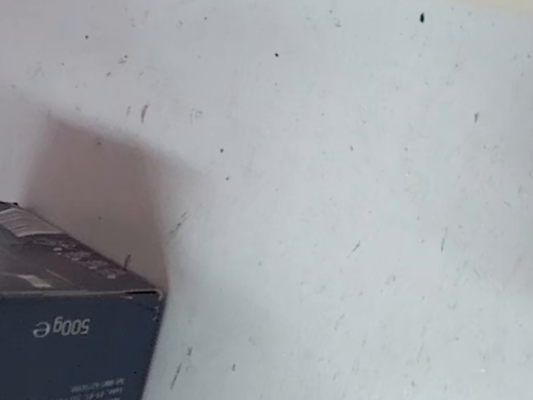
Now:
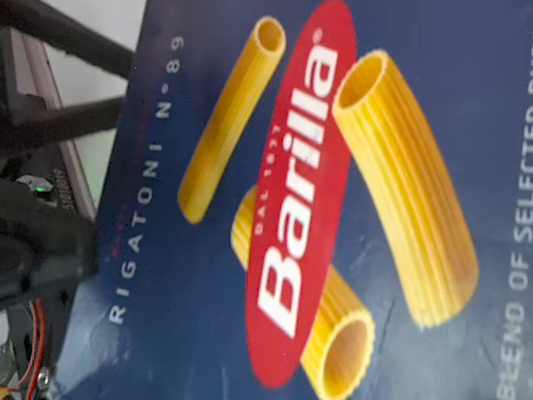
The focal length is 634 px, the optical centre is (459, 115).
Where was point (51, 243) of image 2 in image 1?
moved
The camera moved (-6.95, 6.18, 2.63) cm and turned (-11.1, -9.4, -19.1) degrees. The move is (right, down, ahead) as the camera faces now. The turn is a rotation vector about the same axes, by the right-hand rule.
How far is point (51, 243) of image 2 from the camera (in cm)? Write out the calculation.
Match in image 1: it moved, so can't triangulate
Depth by eye ~ 14.8 cm
